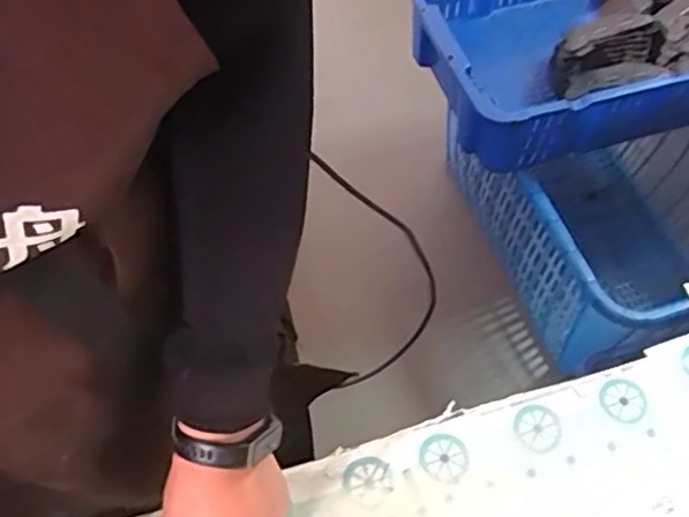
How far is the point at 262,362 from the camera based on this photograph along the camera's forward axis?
0.447 metres

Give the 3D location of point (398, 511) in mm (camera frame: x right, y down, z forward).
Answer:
(42, 200, 561)

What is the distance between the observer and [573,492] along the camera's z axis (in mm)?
570

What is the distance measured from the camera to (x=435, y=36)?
1.170 metres

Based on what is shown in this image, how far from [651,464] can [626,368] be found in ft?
0.265

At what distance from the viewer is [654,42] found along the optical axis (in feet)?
4.289

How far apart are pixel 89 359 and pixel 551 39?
1191mm

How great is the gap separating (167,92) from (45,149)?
5.1 centimetres

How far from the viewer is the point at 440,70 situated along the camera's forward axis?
4.044ft

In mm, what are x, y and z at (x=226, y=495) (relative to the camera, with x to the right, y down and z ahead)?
(-75, 150, 447)

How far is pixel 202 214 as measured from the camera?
43.9 centimetres

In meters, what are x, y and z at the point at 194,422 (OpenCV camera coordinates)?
(-0.095, 0.103, 0.444)

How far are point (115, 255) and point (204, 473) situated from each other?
153 mm

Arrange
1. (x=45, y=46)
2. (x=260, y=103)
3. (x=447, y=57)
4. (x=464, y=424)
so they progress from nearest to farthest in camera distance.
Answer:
(x=45, y=46) < (x=260, y=103) < (x=464, y=424) < (x=447, y=57)

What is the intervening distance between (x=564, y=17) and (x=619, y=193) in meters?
0.438

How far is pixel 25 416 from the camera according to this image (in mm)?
386

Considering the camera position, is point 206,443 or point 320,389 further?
point 320,389

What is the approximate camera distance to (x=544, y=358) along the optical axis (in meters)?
1.438

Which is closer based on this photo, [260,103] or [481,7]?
[260,103]

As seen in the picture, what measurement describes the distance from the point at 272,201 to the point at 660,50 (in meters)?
1.129

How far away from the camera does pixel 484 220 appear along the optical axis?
1.524 m

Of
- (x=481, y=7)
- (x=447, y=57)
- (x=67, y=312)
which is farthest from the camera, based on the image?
(x=481, y=7)

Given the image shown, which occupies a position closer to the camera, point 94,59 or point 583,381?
point 94,59
